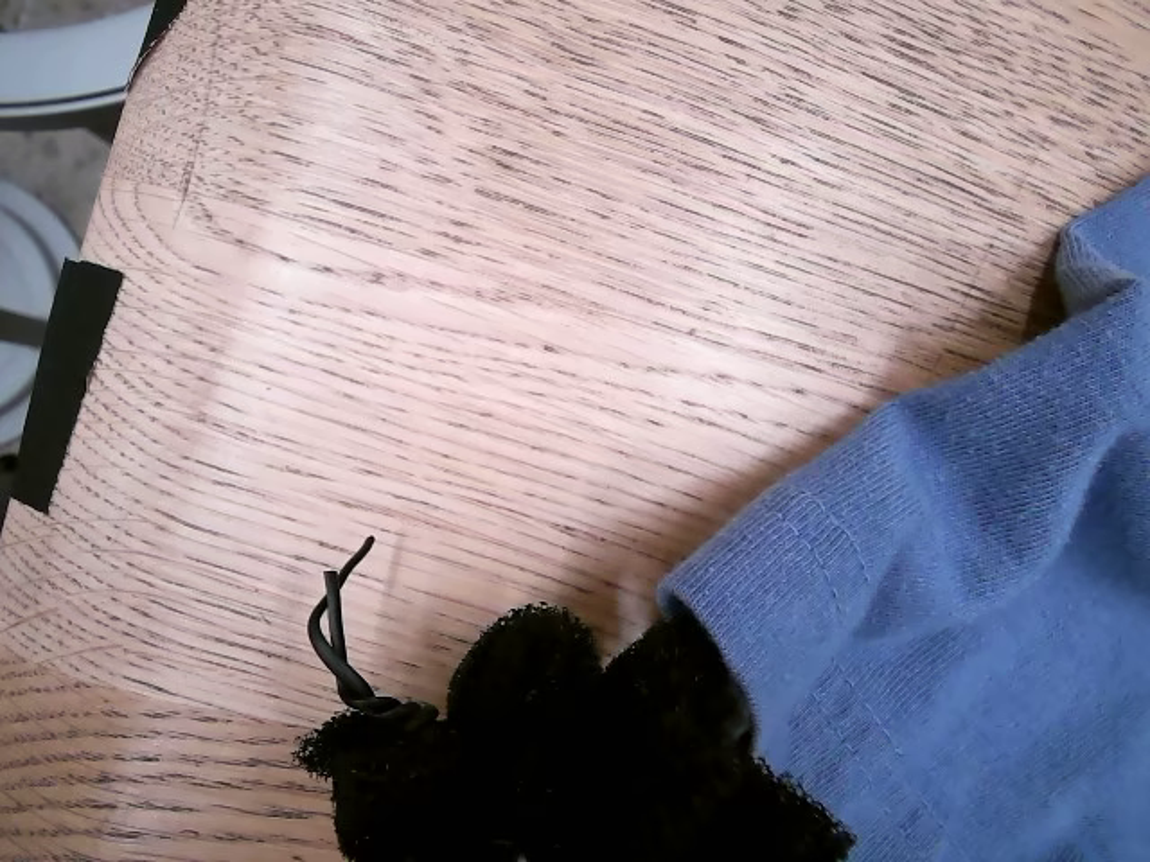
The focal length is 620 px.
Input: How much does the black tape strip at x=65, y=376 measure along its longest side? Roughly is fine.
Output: About 32 mm
